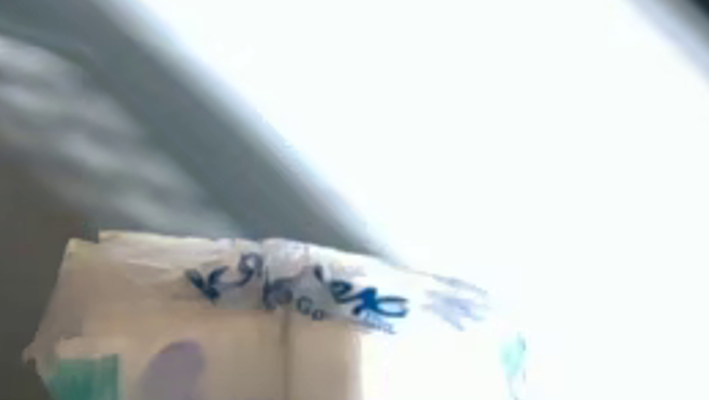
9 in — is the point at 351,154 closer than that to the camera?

no

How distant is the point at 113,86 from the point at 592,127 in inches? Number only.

11.2

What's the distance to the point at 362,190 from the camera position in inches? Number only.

22.9

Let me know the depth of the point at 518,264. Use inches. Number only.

22.3

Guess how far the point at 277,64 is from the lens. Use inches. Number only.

22.4

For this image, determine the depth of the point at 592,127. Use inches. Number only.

20.5

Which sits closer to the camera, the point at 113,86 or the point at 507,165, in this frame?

point at 113,86

